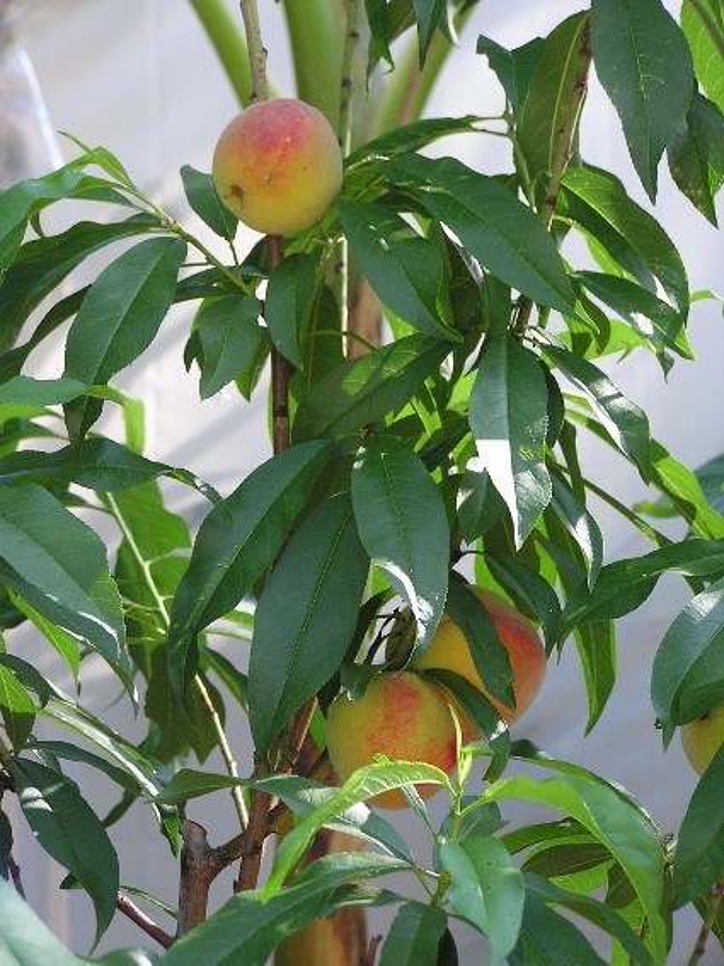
Q: Is the ripe peach at pixel <513, 643> or is the surface at <14, 544> the farther one from the camera?
A: The ripe peach at pixel <513, 643>
Q: How do the lance-shaped leaf at pixel <304, 617> and the green stem at pixel <198, 678> compare, which is closer to the camera?
A: The lance-shaped leaf
Q: Of the tree branch at pixel <563, 154> and the surface at <687, 667>, which has the smaller depth?
A: The surface at <687, 667>
Q: how far the lance-shaped leaf at pixel <304, 617> from the surface at <520, 268>
A: 195 millimetres
